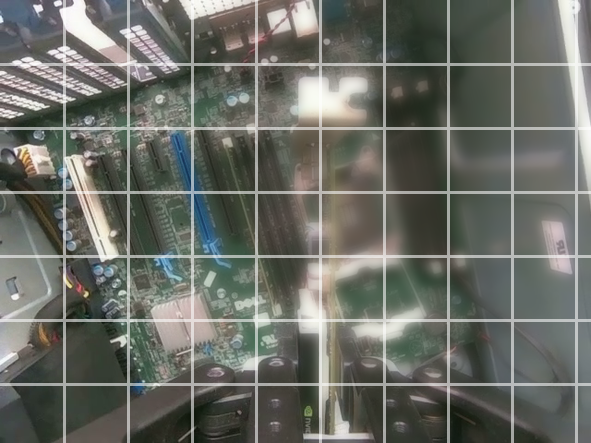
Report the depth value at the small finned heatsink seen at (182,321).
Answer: 0.300 metres
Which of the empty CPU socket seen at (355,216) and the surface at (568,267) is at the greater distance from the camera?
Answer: the empty CPU socket seen at (355,216)
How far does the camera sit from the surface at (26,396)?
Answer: 0.200 metres
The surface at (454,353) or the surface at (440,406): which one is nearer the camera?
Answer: the surface at (440,406)
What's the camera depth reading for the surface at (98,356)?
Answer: 0.268 metres
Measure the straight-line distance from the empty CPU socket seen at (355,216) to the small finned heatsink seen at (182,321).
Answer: 0.168 metres
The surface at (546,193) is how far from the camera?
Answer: 0.202 metres
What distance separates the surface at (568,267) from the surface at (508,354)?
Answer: 0.120 metres
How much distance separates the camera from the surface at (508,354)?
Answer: 0.287 metres
